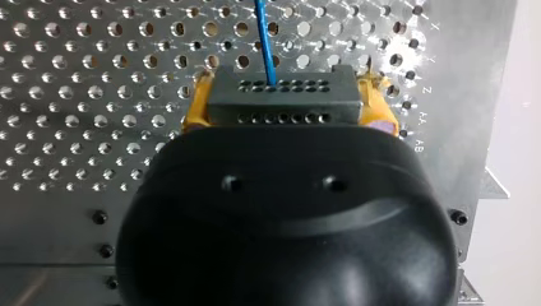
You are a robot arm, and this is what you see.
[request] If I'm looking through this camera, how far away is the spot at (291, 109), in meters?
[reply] Along the camera's viewing axis, the spot at (291, 109) is 0.117 m out.
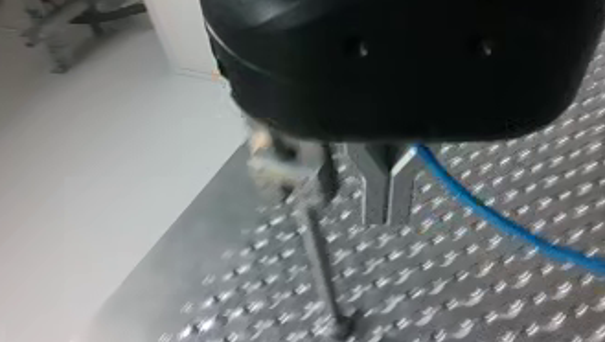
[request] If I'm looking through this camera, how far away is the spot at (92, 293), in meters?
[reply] Along the camera's viewing axis, the spot at (92, 293) is 1.272 m out.
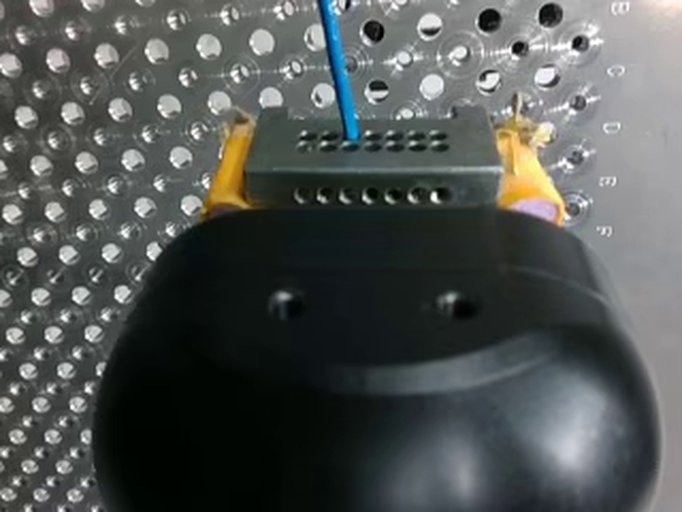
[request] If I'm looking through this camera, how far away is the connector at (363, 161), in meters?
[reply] Along the camera's viewing axis, the connector at (363, 161) is 0.118 m out.
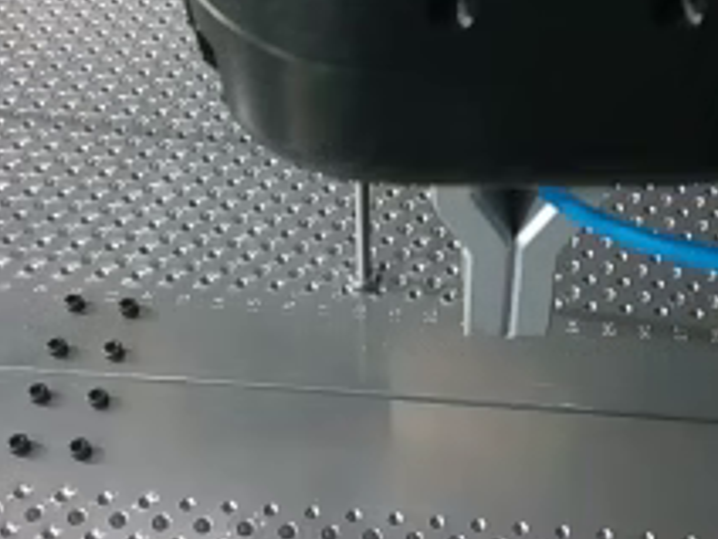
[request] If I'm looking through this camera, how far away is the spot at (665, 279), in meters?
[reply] Along the camera's viewing axis, the spot at (665, 279) is 0.591 m out.
